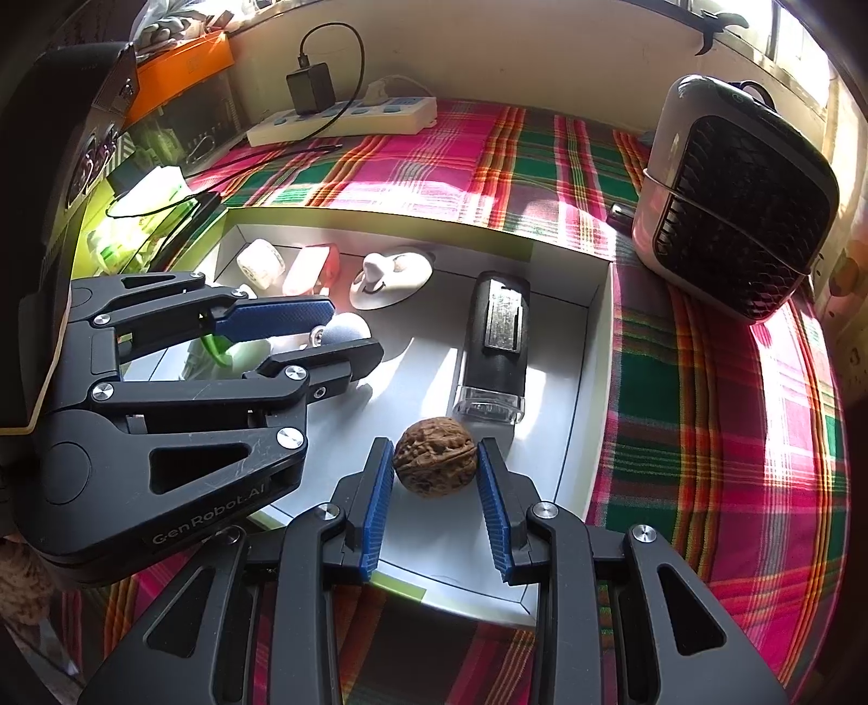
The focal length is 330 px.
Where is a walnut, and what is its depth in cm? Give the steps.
Position in the image: (435, 454)
Edges: (396, 471), (473, 443)
Apparent size = √((473 - 396)² + (471 - 443)²) = 82 px
True size ≈ 2.8 cm
Distance from the camera = focal length · true size / apparent size = 330 · 2.8 / 82 = 11.3 cm
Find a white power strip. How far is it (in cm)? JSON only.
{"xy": [399, 116], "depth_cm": 27.3}
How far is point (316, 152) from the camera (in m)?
0.29
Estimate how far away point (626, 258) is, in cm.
18.0
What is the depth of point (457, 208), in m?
0.21
